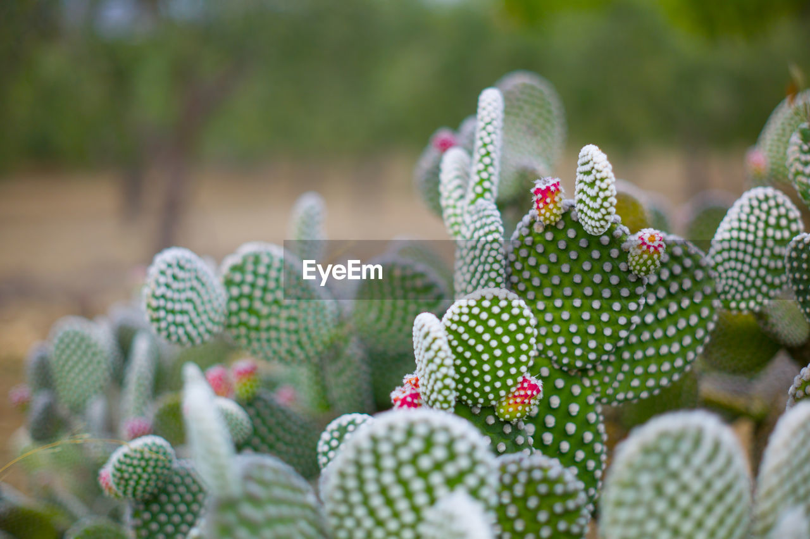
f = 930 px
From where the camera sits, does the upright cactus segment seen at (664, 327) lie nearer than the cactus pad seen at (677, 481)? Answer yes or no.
No.
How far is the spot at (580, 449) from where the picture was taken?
56.9 cm.
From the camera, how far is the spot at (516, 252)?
59.5 cm.
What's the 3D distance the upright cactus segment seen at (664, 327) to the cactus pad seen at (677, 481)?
18.5 cm.
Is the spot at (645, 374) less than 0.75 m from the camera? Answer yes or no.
Yes.
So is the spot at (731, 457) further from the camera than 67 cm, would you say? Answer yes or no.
No.
